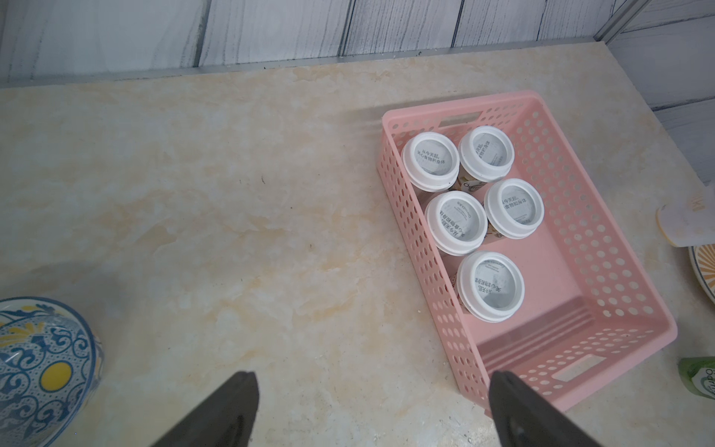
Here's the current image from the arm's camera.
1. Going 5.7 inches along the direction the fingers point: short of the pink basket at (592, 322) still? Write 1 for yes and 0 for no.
1
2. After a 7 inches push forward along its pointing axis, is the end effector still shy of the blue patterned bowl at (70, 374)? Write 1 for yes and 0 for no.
0
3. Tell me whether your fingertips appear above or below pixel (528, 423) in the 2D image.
above
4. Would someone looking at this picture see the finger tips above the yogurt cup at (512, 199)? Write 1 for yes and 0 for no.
0
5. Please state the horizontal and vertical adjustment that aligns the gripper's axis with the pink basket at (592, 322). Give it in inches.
right 12.5, down 6.7
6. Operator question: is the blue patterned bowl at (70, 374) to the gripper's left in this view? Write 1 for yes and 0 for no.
1
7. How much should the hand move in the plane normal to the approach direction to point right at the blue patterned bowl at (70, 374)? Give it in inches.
left 10.6, down 4.8
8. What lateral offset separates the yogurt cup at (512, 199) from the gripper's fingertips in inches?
right 6.9
